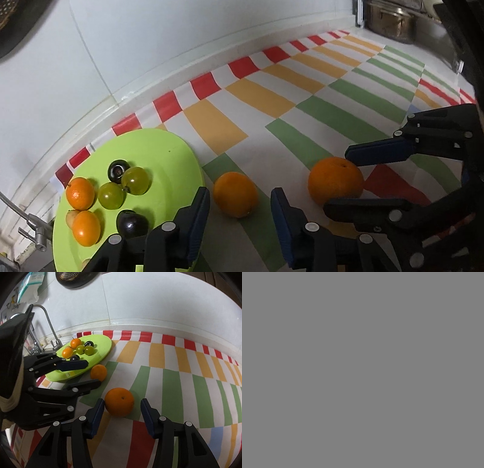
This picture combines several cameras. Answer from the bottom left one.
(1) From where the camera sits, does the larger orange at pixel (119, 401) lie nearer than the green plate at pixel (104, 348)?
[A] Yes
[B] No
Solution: A
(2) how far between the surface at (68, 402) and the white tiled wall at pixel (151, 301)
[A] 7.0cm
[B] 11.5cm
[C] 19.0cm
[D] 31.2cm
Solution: D
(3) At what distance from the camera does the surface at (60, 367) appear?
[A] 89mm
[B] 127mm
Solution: B
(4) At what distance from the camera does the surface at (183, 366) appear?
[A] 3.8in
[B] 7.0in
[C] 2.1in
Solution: B
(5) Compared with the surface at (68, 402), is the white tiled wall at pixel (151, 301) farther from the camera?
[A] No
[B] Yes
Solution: B
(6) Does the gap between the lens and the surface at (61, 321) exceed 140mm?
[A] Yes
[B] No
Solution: A
